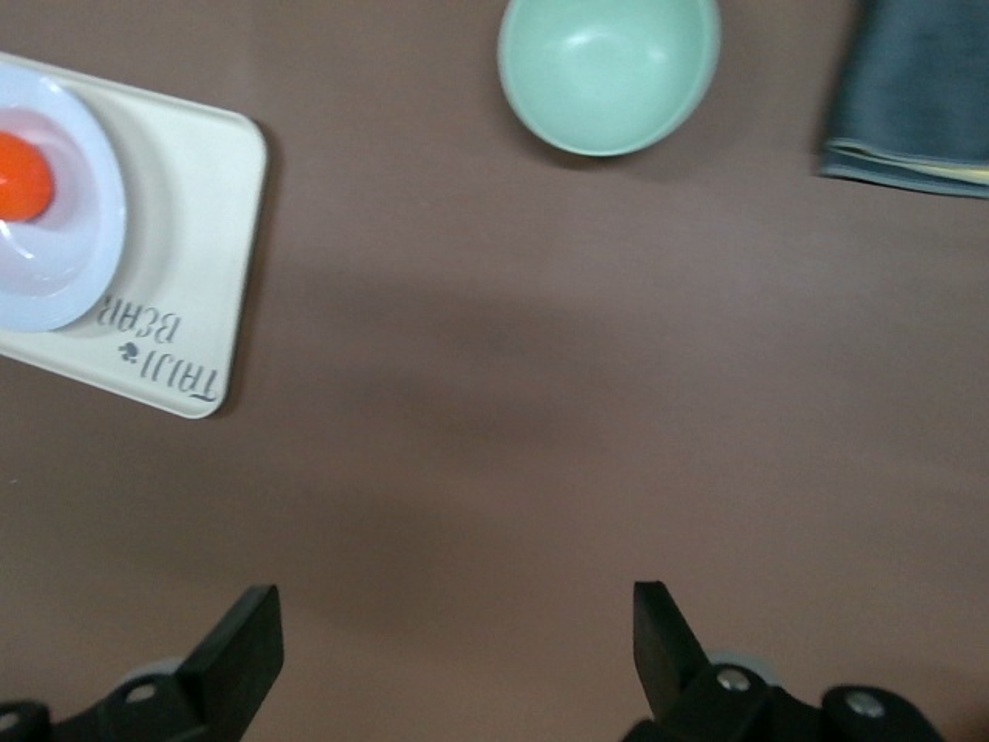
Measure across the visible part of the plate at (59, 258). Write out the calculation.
True size: about 20.9 cm
Edges: (63, 88), (63, 325)
Size in the image = 325 - 88 = 237 px
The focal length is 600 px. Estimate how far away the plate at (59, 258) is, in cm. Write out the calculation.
Distance = focal length * true size / size in the image = 600 * 20.9 / 237 = 52.9 cm
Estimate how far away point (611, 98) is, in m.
0.425
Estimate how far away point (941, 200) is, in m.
0.399
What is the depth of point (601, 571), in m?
0.489
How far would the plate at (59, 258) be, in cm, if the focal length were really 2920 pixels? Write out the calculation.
Distance = focal length * true size / size in the image = 2920 * 20.9 / 237 = 257.5 cm
